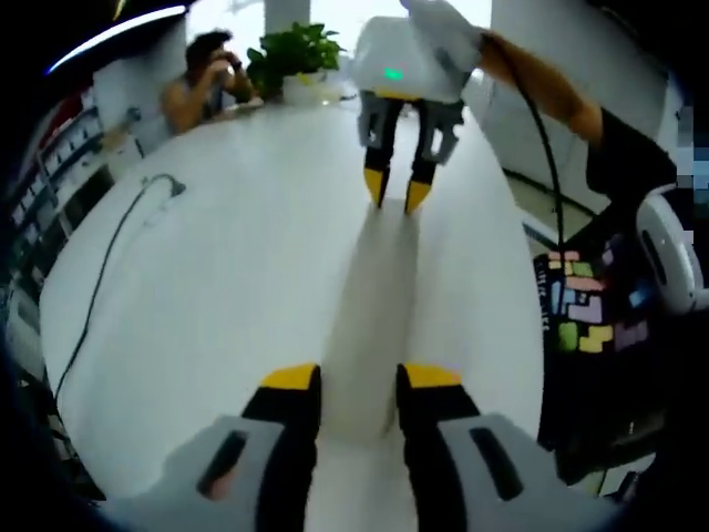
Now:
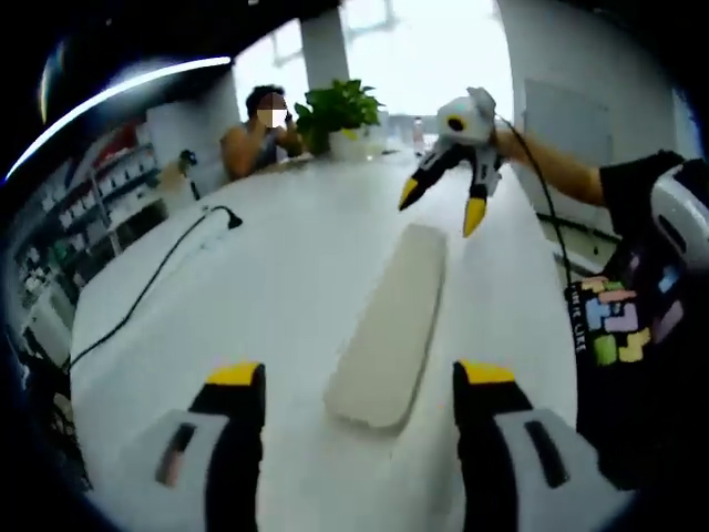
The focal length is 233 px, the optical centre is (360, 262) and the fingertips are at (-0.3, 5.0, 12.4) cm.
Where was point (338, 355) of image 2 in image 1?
[319, 357]
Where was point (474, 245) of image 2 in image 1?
[445, 218]
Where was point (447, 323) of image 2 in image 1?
[422, 317]
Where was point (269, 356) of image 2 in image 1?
[247, 357]
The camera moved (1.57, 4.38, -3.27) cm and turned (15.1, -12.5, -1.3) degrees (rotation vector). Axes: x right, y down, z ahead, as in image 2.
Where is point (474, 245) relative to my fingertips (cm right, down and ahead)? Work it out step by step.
Same point in image 1: (445, 218)
Lens distortion: small
Without the rotation = (445, 218) rotated by (-15.1, 12.5, 1.3) degrees = (507, 282)
Disparity in y = 282 - 245 = 37 px
Pixels from centre = 282 - 262 = 20 px
Depth = (focal length * move down - pixels from centre * move ahead) / disparity = (233 * 4.38 - 20 * (-3.27)) / 37 = (1020.54 - (-65.4)) / 37 = 1085.94 / 37 = 29.3 cm
Right of the camera ≈ 15.8 cm
Down from the camera ≈ -2.4 cm
Offset = (right, down, depth) - fingertips = (15.8, -2.4, 29.3) - (-0.3, 5.0, 12.4) = (16.1, -7.4, 16.9) cm
Is that point where the fingertips would close? no
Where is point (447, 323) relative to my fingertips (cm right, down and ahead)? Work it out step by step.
Same point in image 1: (422, 317)
Lens distortion: small
Without the rotation = (422, 317) rotated by (-15.1, 12.5, 1.3) degrees = (490, 400)
Disparity in y = 400 - 323 = 77 px
Pixels from centre = 400 - 262 = 138 px
Depth = (focal length * move down - pixels from centre * move ahead) / disparity = (233 * 4.38 - 138 * (-3.27)) / 77 = (1020.54 - (-451.26)) / 77 = 1471.8 / 77 = 19.1 cm
Right of the camera ≈ 7.7 cm
Down from the camera ≈ 5.4 cm
Offset = (right, down, depth) - fingertips = (7.7, 5.4, 19.1) - (-0.3, 5.0, 12.4) = (8.0, 0.4, 6.7) cm
Is that point where the fingertips would close? no
